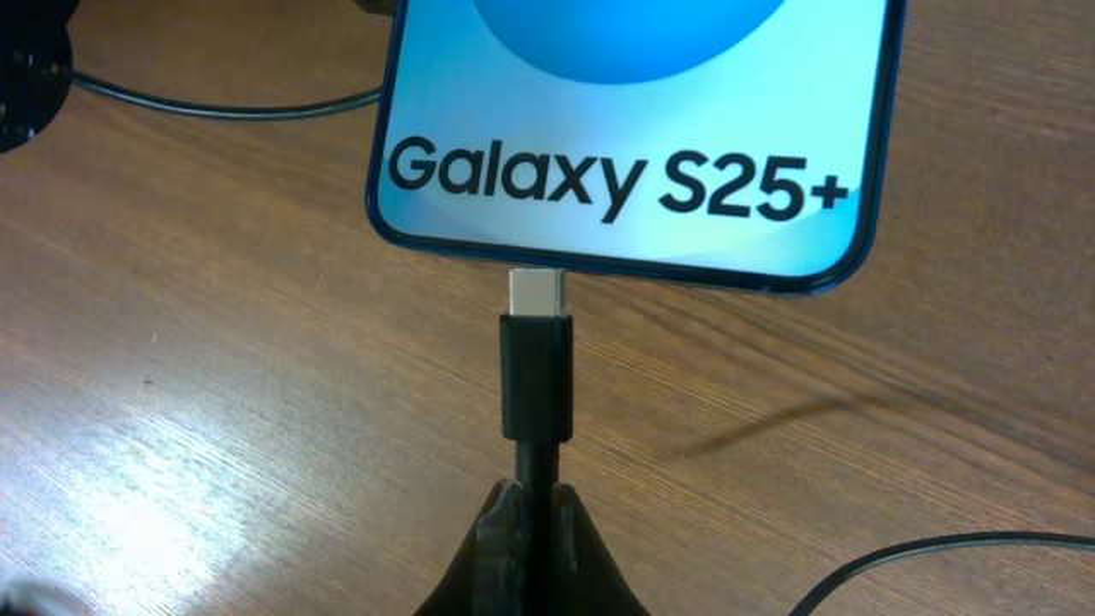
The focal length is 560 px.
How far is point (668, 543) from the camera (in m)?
0.280
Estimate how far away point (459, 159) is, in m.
0.090
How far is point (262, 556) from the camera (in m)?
0.320
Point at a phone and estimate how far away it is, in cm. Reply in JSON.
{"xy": [633, 154], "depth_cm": 8.3}
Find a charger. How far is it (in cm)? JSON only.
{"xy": [534, 370], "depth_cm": 9.1}
